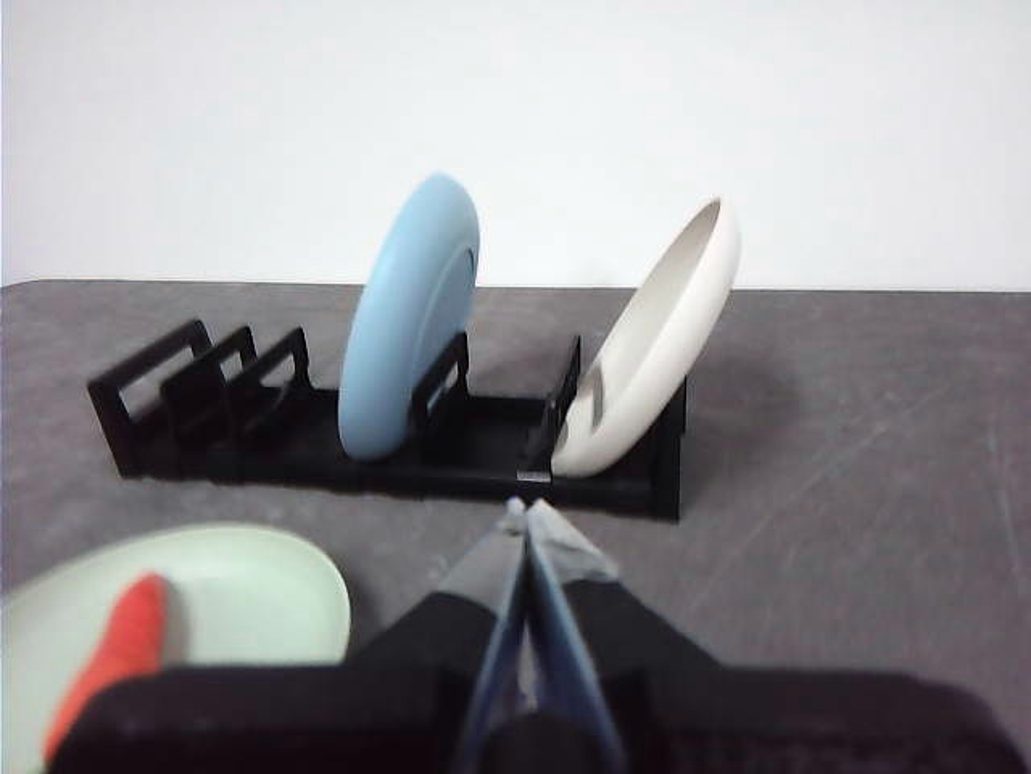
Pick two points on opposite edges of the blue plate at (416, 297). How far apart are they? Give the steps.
True span ~ 17.8 cm
Edges: (351, 455), (464, 191)
Span in the image = sqrt((464 - 351)**2 + (455 - 191)**2) = 287 px
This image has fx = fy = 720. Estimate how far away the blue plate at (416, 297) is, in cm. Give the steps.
Distance from the camera = focal length * true span / span in the image = 720 * 17.8 / 287 = 44.7 cm
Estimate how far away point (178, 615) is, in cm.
40.3
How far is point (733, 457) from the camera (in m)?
0.501
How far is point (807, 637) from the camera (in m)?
0.359
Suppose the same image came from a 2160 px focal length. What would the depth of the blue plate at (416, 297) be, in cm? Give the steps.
Distance from the camera = focal length * true span / span in the image = 2160 * 17.8 / 287 = 134.0 cm
